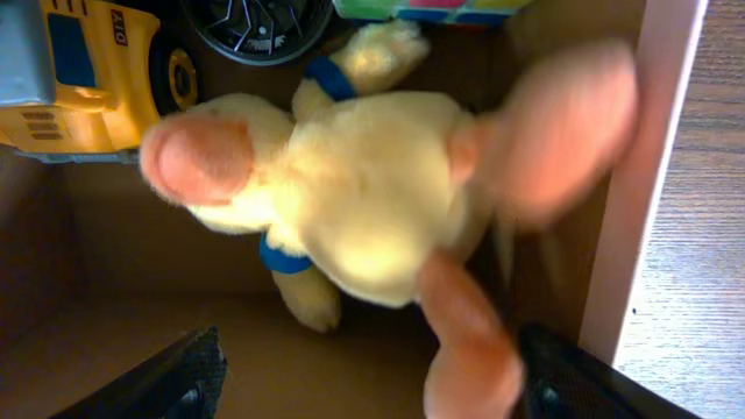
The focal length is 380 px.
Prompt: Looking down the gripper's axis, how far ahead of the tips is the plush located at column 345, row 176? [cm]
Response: 2.4 centimetres more.

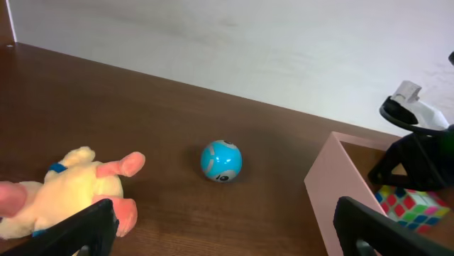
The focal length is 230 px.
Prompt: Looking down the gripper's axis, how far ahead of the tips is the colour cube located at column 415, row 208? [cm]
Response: 15.7 centimetres more.

